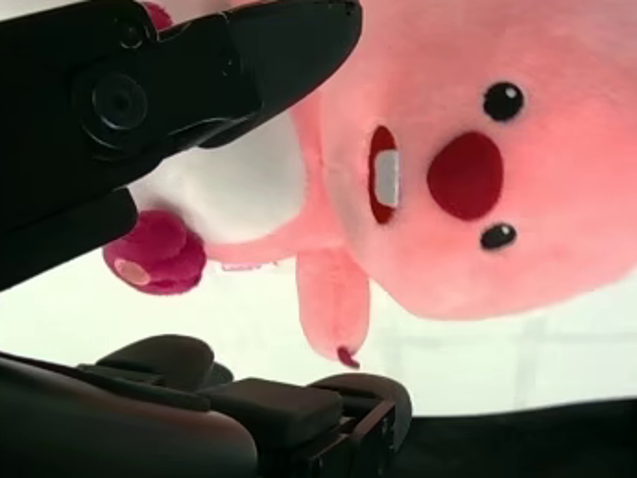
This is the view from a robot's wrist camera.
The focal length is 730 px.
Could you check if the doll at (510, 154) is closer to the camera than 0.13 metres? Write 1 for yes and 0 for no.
0

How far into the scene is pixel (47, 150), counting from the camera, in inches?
3.1 inches

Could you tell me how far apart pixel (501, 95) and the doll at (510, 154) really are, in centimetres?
1.5 centimetres

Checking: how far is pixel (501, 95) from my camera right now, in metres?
0.191 metres

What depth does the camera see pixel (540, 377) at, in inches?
18.3 inches

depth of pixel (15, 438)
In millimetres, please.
61 millimetres

